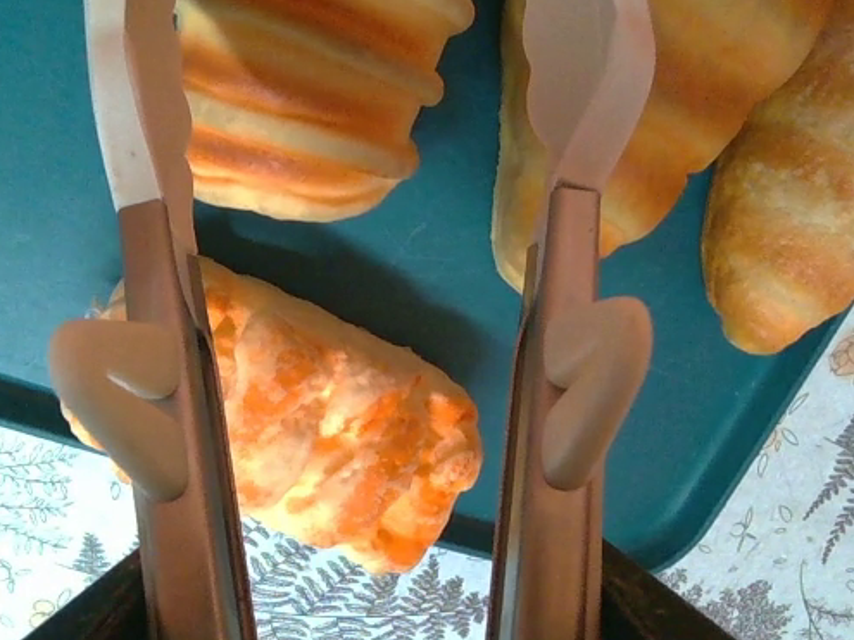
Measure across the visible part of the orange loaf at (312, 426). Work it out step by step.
Physical span ≈ 5.8 cm
Endpoints: (266, 525), (358, 328)
Span in pixels = √((358 - 266)² + (525 - 328)²) = 217 px
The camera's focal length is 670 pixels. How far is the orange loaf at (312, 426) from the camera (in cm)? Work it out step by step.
Depth = focal length × physical span / span in pixels = 670 × 5.8 / 217 = 17.9 cm
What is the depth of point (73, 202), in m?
0.181
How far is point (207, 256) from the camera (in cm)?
19.1
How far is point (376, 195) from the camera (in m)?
0.163
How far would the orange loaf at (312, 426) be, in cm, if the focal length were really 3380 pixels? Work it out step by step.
Depth = focal length × physical span / span in pixels = 3380 × 5.8 / 217 = 90.3 cm
